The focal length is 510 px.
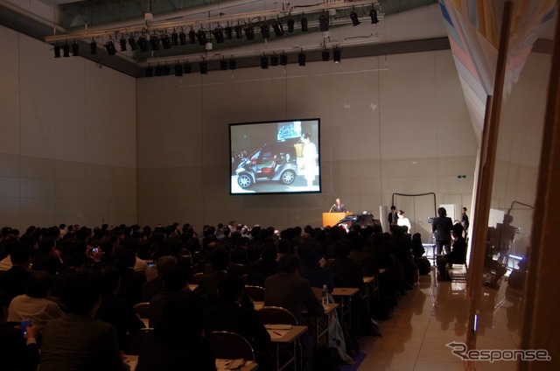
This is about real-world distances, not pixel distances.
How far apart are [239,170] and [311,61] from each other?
15.5 feet

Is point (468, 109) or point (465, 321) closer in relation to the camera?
point (465, 321)

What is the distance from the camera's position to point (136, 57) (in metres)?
20.0

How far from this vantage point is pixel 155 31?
14102mm

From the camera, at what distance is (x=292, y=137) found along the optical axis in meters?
17.8

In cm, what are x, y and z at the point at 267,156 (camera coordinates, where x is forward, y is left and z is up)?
(1792, 45, 103)

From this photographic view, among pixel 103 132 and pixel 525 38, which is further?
pixel 103 132

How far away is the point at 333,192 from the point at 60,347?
52.0 ft

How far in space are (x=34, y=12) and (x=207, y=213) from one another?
875 centimetres

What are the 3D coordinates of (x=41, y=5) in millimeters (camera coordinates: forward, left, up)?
(15180, 7113, 5364)

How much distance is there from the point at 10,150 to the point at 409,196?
40.7 feet

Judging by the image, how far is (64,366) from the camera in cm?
246

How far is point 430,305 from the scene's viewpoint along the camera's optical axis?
8477mm

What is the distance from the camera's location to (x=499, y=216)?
6.31ft

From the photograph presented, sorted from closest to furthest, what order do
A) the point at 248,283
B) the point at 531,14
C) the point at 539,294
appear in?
the point at 539,294, the point at 531,14, the point at 248,283

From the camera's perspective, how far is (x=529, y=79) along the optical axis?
1271mm

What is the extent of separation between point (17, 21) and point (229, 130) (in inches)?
289

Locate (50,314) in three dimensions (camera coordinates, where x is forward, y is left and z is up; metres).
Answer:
(3.68, 1.66, -0.93)

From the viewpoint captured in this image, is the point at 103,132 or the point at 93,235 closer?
the point at 93,235

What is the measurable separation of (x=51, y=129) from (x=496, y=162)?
52.3 ft

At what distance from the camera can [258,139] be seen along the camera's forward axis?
1809 cm

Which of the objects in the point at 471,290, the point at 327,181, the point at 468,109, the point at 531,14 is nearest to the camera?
the point at 531,14

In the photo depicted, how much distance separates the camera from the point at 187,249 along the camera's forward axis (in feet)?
30.1
